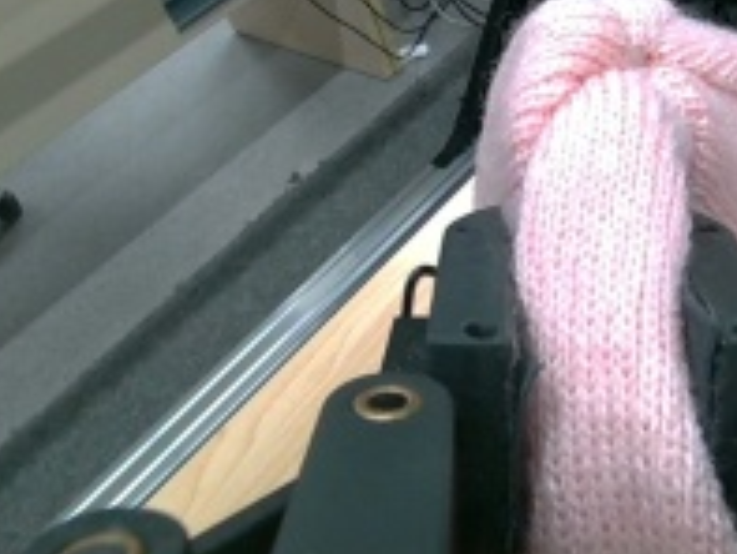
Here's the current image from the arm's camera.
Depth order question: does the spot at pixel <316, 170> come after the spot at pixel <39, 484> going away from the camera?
Yes.
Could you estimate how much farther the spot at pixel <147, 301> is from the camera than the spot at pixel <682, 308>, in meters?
Around 1.41 m.
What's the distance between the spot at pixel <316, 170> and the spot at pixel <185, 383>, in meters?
Around 0.49 m.
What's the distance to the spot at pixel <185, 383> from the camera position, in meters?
Around 1.34 m.
